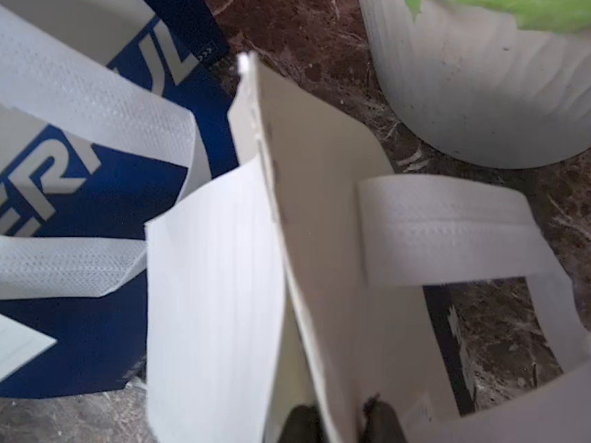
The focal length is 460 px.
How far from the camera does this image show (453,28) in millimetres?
200

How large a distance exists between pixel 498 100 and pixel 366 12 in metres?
0.100

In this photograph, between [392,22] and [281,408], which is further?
[392,22]

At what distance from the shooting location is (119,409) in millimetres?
375

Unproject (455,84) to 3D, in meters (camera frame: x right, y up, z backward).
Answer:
(0.091, 0.072, -0.246)

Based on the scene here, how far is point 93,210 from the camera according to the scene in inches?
9.19

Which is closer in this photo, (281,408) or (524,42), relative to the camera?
(281,408)

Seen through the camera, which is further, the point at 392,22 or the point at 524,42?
the point at 392,22

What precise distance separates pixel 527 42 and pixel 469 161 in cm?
17.2

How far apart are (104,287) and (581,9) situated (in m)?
0.212

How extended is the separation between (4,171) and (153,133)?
0.231 feet

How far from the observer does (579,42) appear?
0.175m

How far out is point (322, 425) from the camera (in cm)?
8.4

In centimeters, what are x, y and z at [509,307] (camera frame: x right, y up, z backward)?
(15.3, -5.6, -32.4)

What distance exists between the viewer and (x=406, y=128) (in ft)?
1.216

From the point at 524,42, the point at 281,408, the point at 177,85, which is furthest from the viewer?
the point at 177,85

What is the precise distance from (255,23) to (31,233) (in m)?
0.283

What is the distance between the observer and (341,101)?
1.272ft

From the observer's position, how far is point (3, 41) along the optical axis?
14.1cm

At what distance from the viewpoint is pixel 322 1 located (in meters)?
0.415

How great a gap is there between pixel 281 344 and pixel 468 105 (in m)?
0.214

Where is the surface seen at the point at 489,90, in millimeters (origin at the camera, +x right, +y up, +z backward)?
(106, 66, -235)

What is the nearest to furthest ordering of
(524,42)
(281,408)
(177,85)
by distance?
(281,408), (524,42), (177,85)
